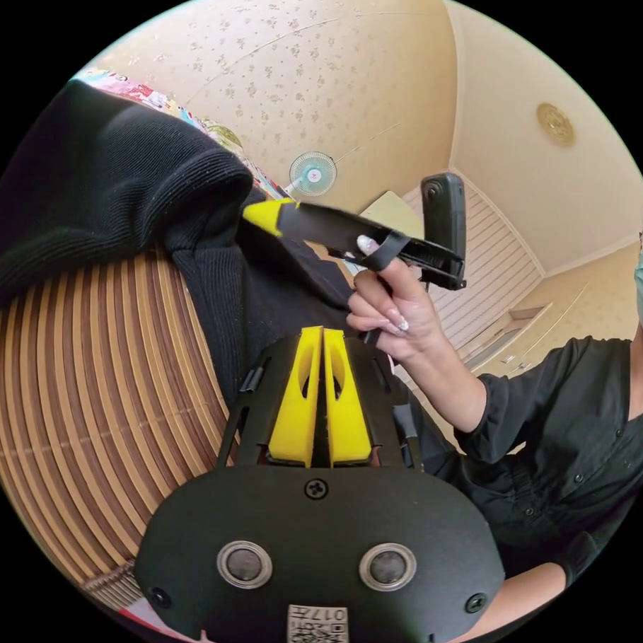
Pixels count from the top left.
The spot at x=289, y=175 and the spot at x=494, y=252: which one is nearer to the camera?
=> spot at x=289, y=175
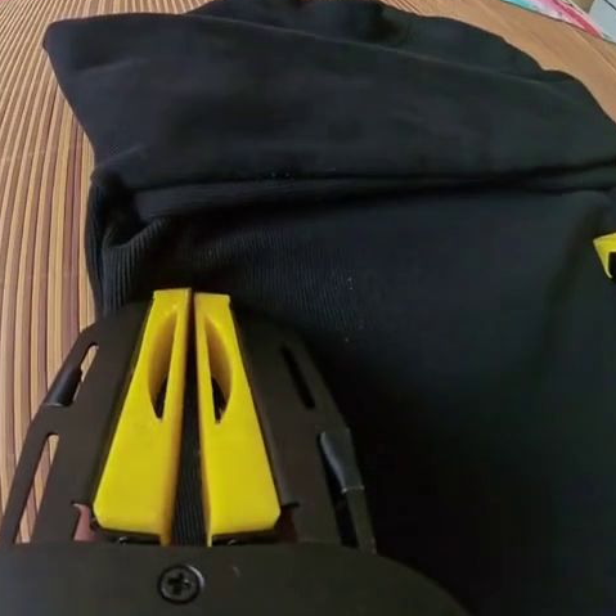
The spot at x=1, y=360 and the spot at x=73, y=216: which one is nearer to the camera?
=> spot at x=1, y=360
